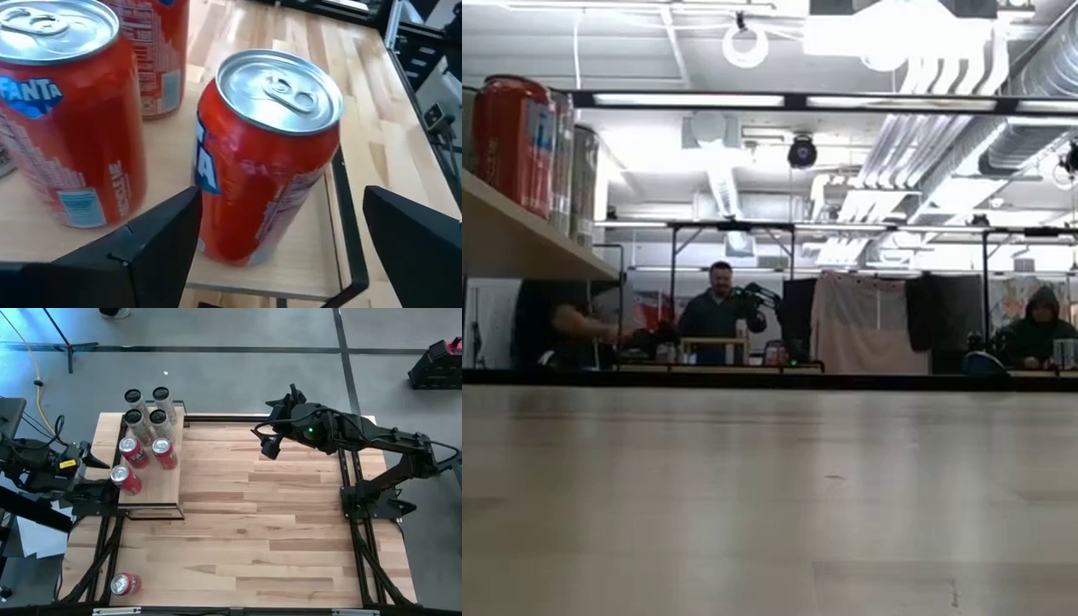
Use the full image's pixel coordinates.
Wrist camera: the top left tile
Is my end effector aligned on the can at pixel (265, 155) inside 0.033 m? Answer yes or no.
yes

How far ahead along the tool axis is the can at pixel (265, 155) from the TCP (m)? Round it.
0.01 m

